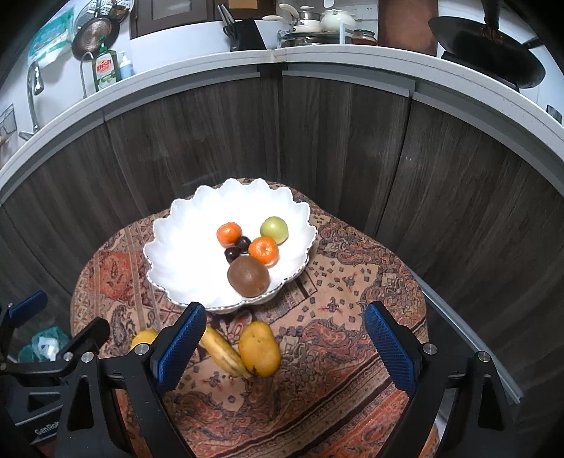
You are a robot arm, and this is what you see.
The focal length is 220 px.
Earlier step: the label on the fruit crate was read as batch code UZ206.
### What's the camera depth reading for the banana at 226,352 (cm)?
I'd say 24.0 centimeters.

### Which sits in front relative to the camera, point 194,304 or point 260,359?
Closer: point 194,304

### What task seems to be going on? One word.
Sorting

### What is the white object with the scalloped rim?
A bowl

### How long would a straight line from point 260,359 to the mango at 259,349 be (cm)?
The distance is about 1.3 centimeters.

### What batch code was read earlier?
UZ206

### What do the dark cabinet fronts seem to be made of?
They seem to be made of dark wood or a wood-look laminate.

